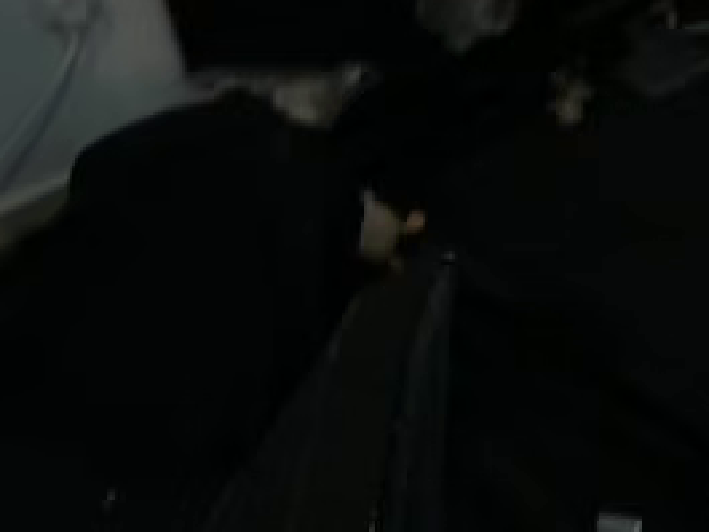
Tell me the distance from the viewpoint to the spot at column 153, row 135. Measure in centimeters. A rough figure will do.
101
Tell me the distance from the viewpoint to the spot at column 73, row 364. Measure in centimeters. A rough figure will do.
105
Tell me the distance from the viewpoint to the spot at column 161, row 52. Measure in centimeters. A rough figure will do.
132
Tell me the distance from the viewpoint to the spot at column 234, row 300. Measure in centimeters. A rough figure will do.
99
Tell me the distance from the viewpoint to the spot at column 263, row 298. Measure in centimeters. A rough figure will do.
99
